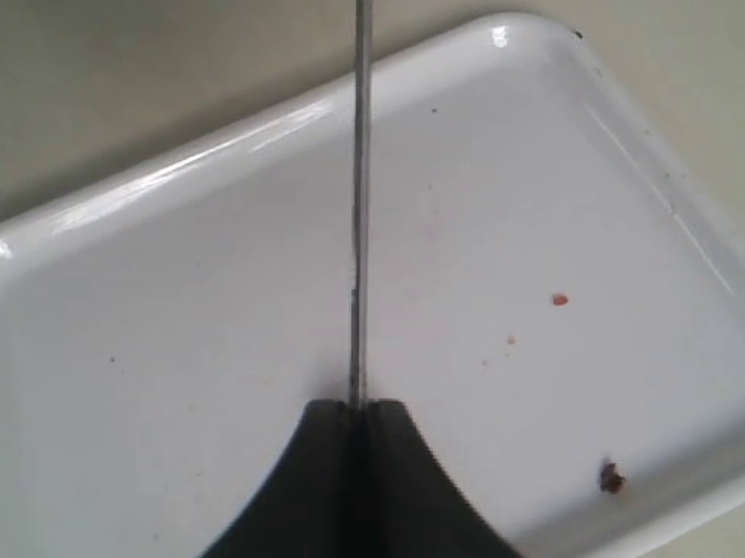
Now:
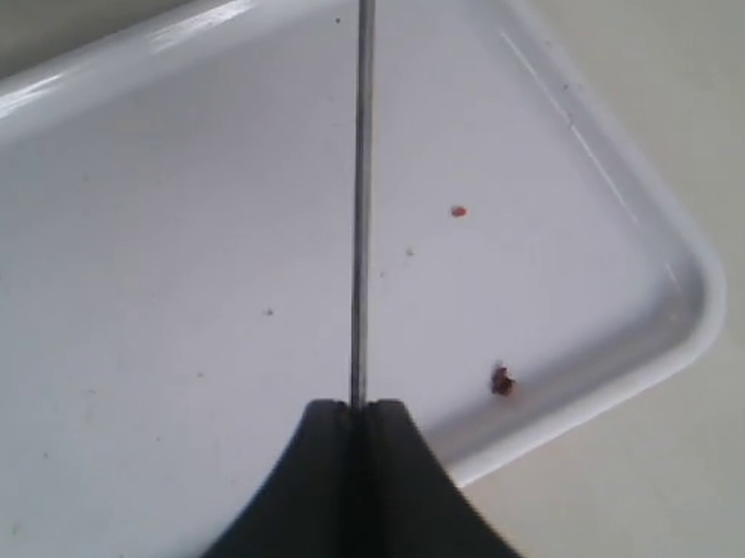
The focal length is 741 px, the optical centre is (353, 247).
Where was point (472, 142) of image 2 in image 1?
[572, 230]
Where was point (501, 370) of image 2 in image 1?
[610, 466]
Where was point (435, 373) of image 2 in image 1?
[540, 467]
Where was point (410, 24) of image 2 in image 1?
[506, 114]
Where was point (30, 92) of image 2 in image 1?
[147, 182]
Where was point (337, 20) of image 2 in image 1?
[433, 110]
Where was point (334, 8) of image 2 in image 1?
[429, 99]
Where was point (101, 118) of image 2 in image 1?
[211, 206]
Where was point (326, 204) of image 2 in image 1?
[426, 291]
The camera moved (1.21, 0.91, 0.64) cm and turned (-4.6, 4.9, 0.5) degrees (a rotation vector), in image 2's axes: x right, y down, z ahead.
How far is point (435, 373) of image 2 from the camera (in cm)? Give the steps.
Same point in image 1: (540, 467)
Lens distortion: small
Corrected for the turn = (540, 467) rotated by (4.6, -4.9, -0.5) degrees = (472, 399)
Parallax in x = 472 − 435 = 37 px
Pixels from centre = 472 − 353 = 119 px
Depth = (focal length × move right − pixels from centre × move ahead) ÷ parallax = (741 × 1.21 − 119 × 0.64) ÷ 37 = (896.61 − 76.16) ÷ 37 = 820.45 ÷ 37 = 22.2 cm
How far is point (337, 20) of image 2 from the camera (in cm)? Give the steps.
Same point in image 1: (433, 110)
Lens distortion: small
Corrected for the turn = (433, 110) rotated by (4.6, -4.9, -0.5) degrees = (369, 48)
Parallax in x = 369 − 337 = 32 px
Pixels from centre = 369 − 353 = 16 px
Depth = (focal length × move right − pixels from centre × move ahead) ÷ parallax = (741 × 1.21 − 16 × 0.64) ÷ 32 = (896.61 − 10.24) ÷ 32 = 886.37 ÷ 32 = 27.7 cm
